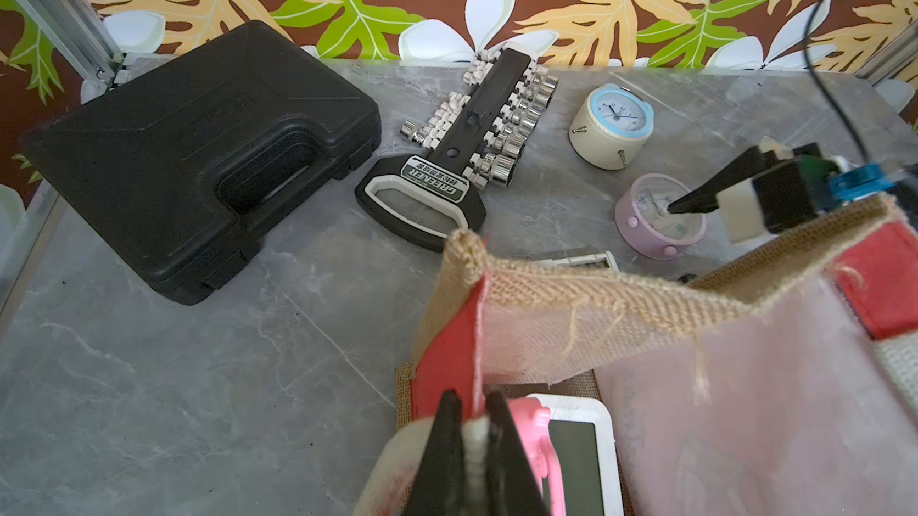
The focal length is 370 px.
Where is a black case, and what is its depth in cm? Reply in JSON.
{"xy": [174, 161], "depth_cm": 30.0}
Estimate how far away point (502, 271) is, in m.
0.10
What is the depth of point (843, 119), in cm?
56.3
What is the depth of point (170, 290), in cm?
27.3
